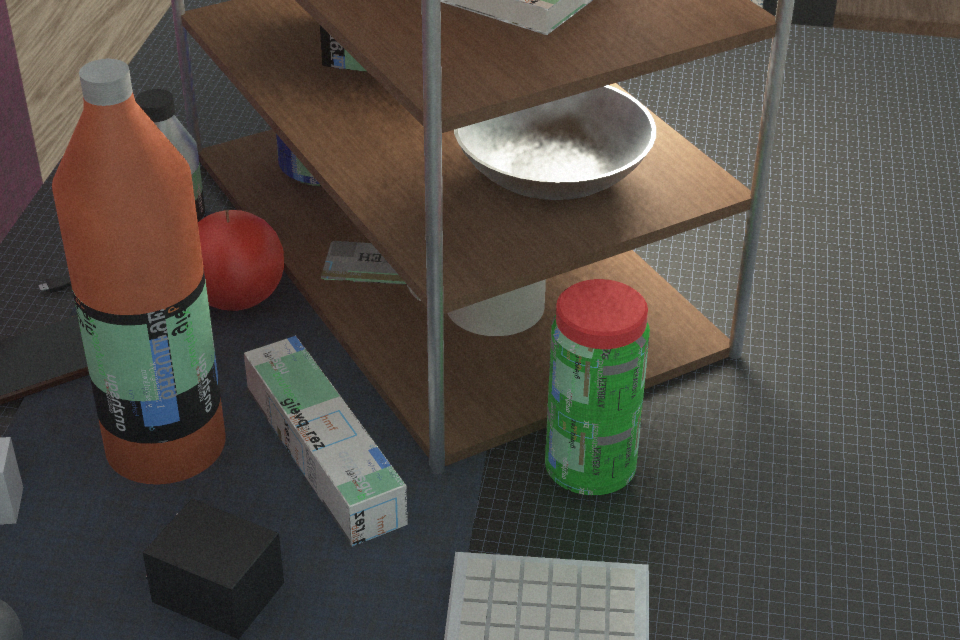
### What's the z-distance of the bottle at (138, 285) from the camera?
0.98 m.

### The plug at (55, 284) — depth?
1.27 m.

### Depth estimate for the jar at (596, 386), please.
1.02 m.

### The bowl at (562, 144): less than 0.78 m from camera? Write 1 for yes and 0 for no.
0

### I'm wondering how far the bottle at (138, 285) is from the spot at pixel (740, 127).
0.71 m.

